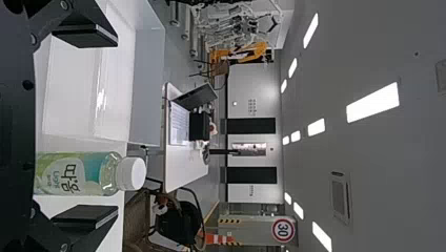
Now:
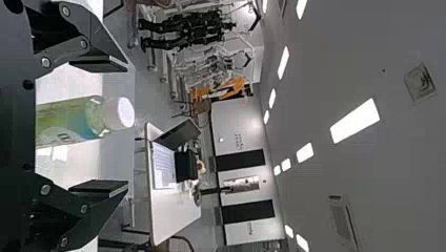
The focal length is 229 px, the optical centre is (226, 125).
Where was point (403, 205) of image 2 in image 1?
[401, 190]
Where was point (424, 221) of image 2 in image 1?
[418, 207]
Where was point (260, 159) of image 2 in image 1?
[271, 127]
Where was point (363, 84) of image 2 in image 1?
[390, 66]
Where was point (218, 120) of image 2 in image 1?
[234, 83]
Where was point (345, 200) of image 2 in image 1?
[347, 177]
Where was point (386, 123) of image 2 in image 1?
[404, 110]
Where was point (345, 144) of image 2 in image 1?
[359, 124]
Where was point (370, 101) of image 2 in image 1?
[394, 85]
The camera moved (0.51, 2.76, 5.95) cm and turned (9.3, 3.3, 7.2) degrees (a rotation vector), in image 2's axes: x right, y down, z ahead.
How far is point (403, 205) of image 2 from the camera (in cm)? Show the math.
Same point in image 1: (401, 190)
Lens distortion: small
Corrected for the turn = (401, 190) rotated by (-9.3, -3.3, -7.2) degrees = (398, 206)
Disparity in x = 398 − 403 = -5 px, too small to triangulate
Estimated depth ≈ 226.4 cm
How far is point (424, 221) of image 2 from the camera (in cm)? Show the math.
Same point in image 1: (418, 207)
Lens distortion: small
Corrected for the turn = (418, 207) rotated by (-9.3, -3.3, -7.2) degrees = (419, 221)
Disparity in x = 419 − 424 = -5 px, too small to triangulate
Estimated depth ≈ 203.1 cm
